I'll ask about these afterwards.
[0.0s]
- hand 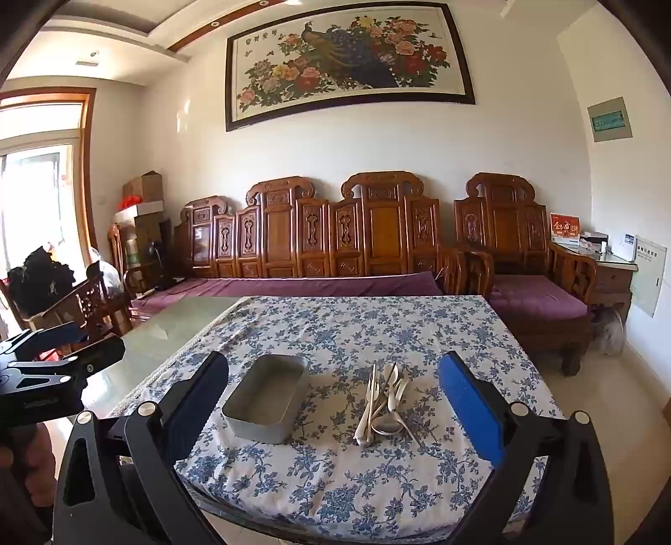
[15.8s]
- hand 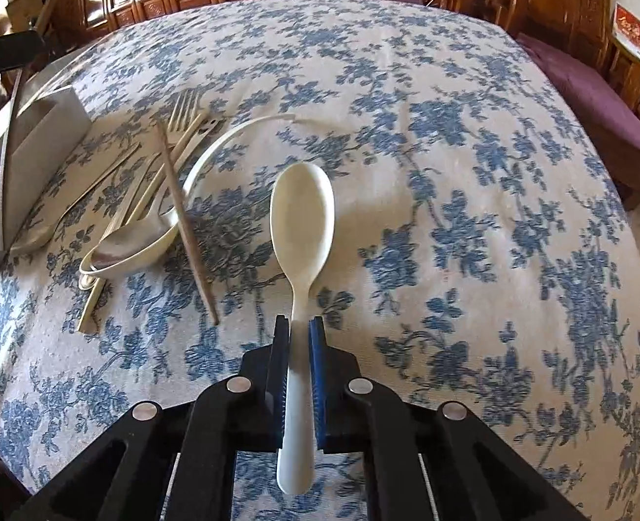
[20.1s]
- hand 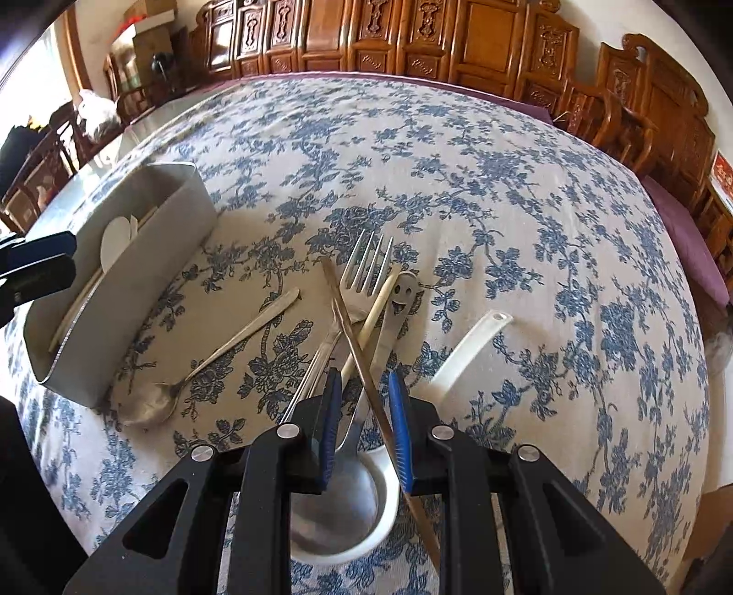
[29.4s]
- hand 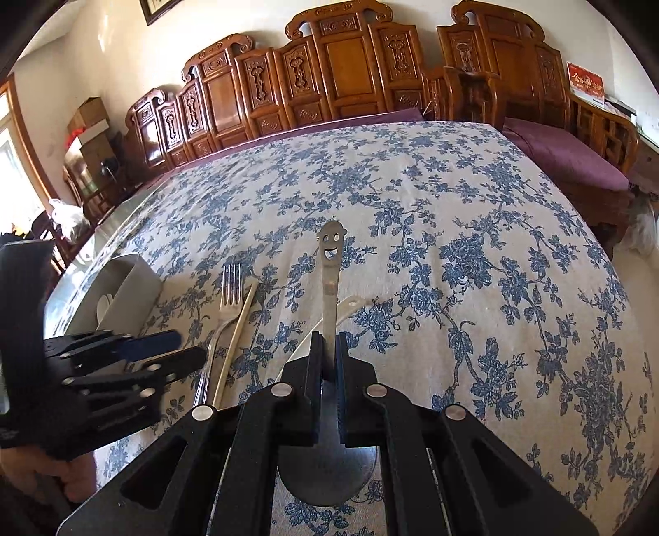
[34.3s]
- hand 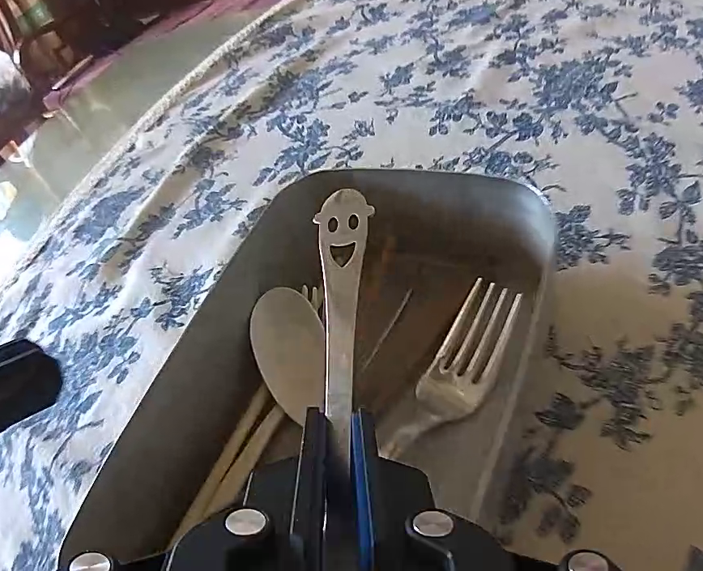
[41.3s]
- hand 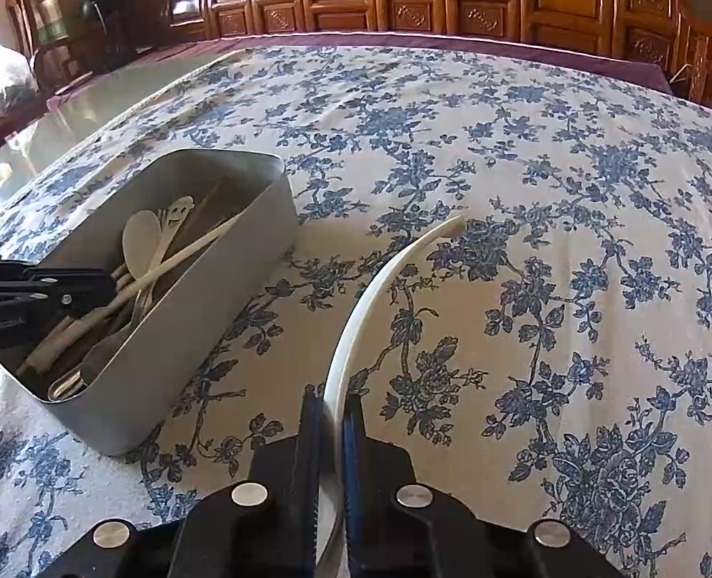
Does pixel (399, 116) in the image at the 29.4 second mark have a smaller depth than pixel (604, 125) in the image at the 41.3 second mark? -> No
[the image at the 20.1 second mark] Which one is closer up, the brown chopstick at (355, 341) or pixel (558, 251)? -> The brown chopstick at (355, 341)
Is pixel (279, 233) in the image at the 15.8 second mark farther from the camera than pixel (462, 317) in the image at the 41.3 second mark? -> No
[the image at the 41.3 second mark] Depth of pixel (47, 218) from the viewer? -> 378mm
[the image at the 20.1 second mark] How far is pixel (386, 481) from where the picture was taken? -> 113mm
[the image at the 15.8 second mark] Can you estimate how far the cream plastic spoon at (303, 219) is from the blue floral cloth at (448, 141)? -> 127mm
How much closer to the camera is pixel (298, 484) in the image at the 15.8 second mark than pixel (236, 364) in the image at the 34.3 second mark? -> 115mm
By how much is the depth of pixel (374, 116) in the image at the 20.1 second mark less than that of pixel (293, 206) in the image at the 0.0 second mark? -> 1345mm
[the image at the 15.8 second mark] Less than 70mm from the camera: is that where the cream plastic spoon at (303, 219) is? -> No
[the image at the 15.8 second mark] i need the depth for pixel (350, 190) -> 172mm
